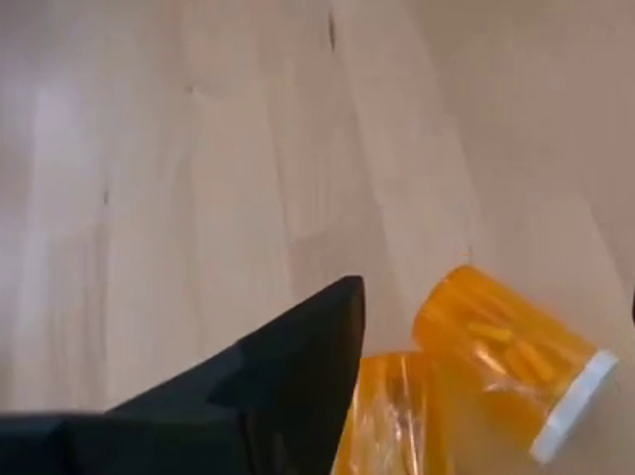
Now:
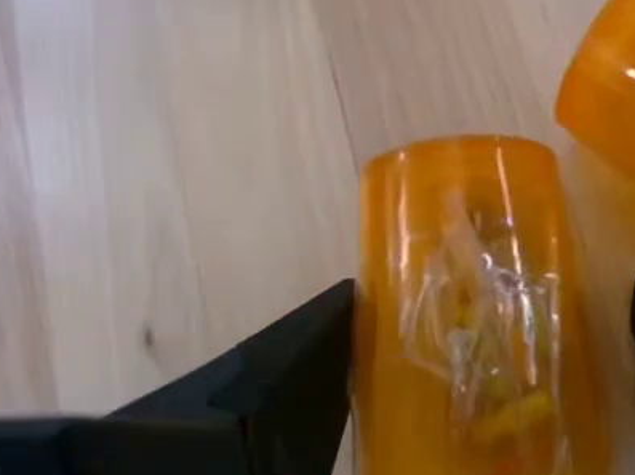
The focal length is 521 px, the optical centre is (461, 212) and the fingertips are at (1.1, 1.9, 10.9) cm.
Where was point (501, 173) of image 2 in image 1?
[403, 369]
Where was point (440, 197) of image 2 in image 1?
[374, 381]
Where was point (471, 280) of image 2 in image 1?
[382, 423]
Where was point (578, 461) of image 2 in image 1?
out of view
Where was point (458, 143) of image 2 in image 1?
[384, 355]
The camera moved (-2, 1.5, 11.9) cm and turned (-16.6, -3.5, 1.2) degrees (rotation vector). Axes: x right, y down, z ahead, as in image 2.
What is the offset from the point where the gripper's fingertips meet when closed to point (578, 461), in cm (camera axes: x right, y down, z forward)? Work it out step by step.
Match in image 1: out of view, so can't triangulate
Depth by eye ≈ 9.4 cm
Right of the camera = (x - centre x) * depth / focal length = (578 - 461) * 9.4 / 521 = 2.1 cm
Down from the camera = (y - centre y) * depth / focal length = (461 - 212) * 9.4 / 521 = 4.5 cm
Offset = (right, down, depth) - fingertips = (2.1, 4.5, 9.4) - (1.1, 1.9, 10.9) = (1.0, 2.6, -1.5) cm
Would the fingertips close on that exact spot? no
